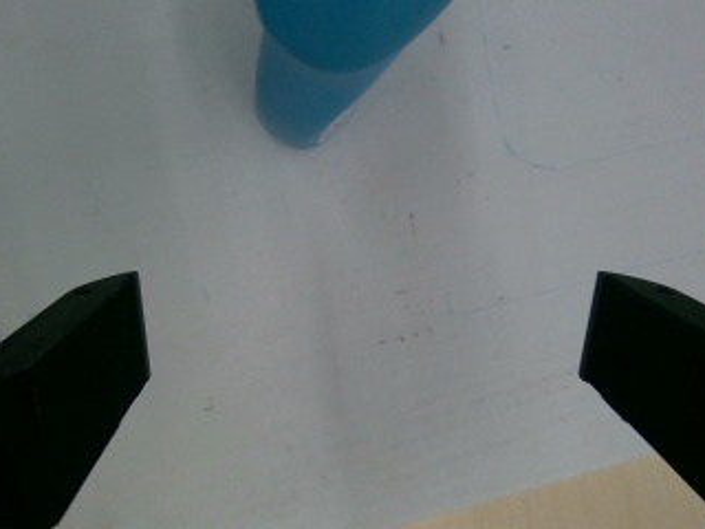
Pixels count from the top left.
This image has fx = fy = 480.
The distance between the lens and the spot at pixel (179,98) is 25.3 cm.
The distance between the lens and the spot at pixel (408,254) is 28.2 cm.
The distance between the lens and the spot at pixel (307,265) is 27.2 cm.
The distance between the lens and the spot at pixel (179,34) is 25.0 cm.
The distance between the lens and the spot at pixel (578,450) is 30.9 cm.
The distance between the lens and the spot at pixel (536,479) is 30.6 cm.
